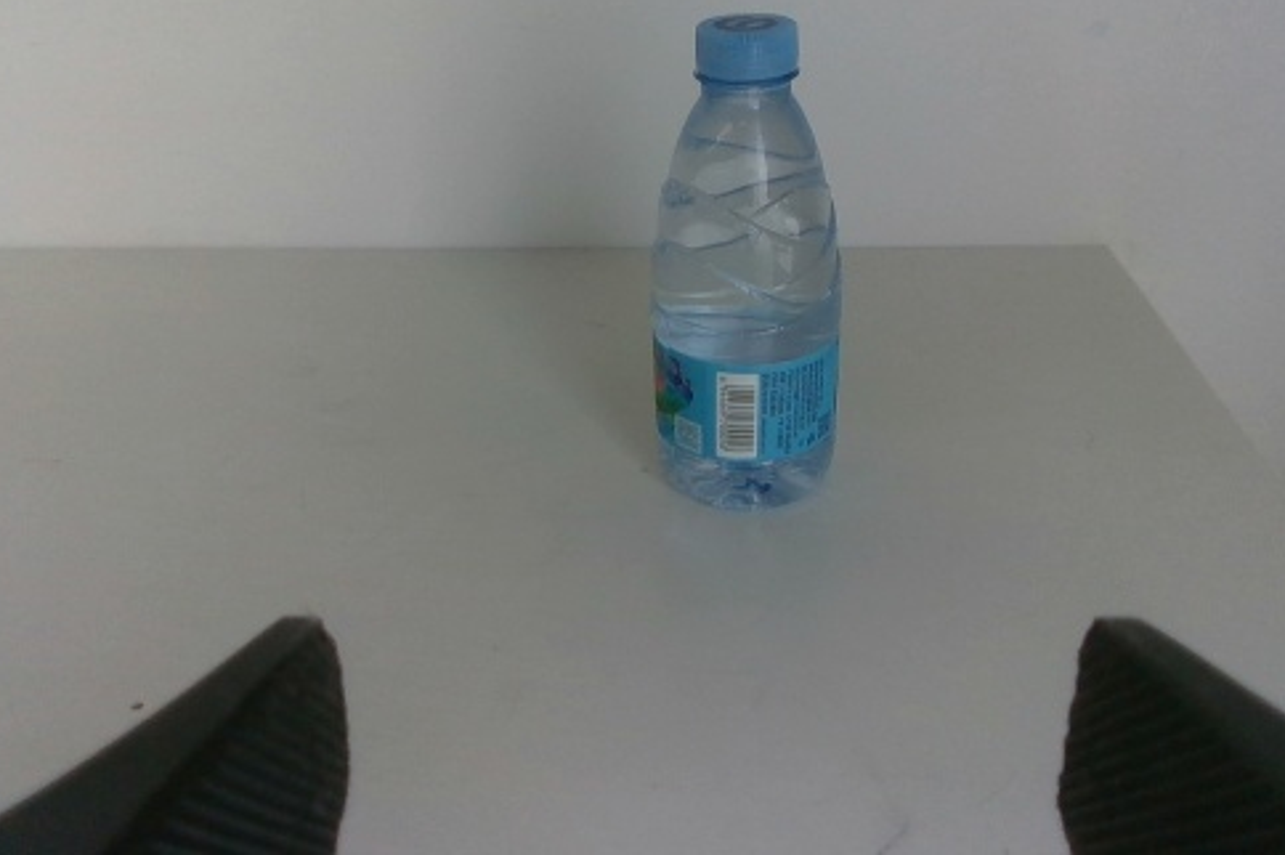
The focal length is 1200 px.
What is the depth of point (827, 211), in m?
0.376
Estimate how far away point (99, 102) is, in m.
0.610
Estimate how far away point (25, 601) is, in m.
0.388
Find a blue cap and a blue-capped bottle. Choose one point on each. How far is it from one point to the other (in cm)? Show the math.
Blue cap: at (744, 43), depth ≈ 34.7 cm
Blue-capped bottle: at (744, 245), depth ≈ 36.5 cm
Offset in the image plane ≈ 5.6 cm
Depth offset = 36.5 - 34.7 = 1.8 cm
Straight-line distance = √(offset in the image plane² + depth offset²) = √(5.6² + 1.8²) = 5.9 cm
